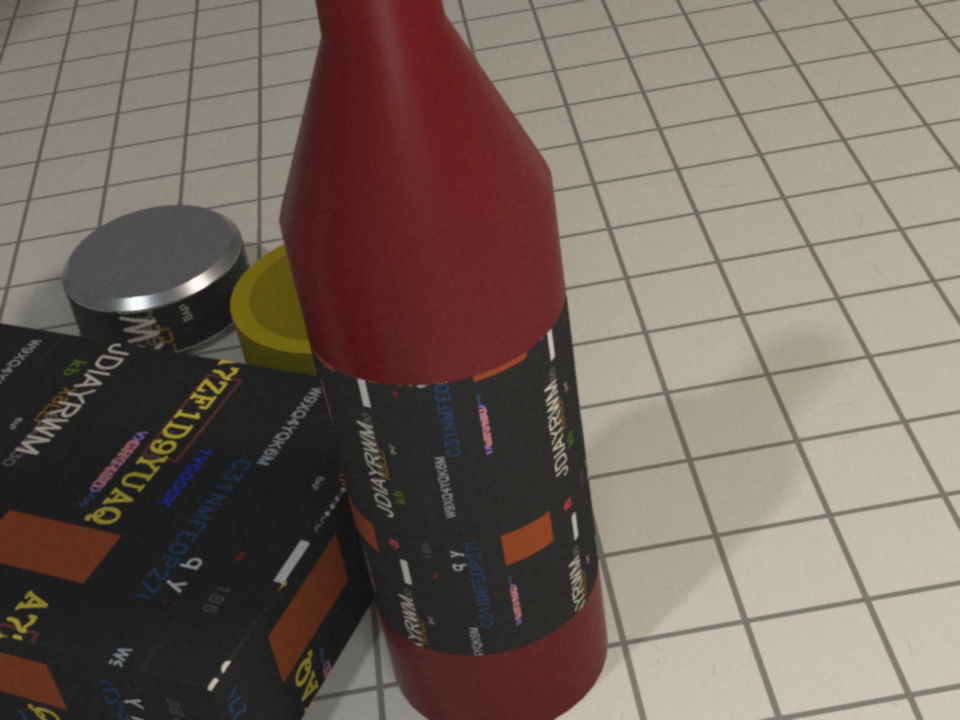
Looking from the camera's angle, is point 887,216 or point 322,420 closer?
point 322,420

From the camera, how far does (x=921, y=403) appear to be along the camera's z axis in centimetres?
59.5

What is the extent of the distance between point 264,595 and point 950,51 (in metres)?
0.527

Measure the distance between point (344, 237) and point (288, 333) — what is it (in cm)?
29.3

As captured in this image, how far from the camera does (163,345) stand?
0.679m

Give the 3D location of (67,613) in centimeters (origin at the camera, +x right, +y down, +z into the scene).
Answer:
(-13.4, 8.2, 48.5)

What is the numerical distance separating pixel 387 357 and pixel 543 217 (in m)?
0.056

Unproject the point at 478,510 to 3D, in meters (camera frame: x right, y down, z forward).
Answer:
(0.000, 0.043, 0.432)

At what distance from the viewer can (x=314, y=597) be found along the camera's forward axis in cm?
50.6

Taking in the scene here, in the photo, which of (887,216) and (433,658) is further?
(887,216)

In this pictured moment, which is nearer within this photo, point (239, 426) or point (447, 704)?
point (447, 704)

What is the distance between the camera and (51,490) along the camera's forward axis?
0.535 meters

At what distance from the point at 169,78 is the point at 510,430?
1.871ft

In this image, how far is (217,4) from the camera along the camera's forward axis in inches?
39.25

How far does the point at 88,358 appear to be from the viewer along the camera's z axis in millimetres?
596

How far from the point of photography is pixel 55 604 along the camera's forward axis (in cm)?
48.9

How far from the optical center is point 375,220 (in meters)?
0.379
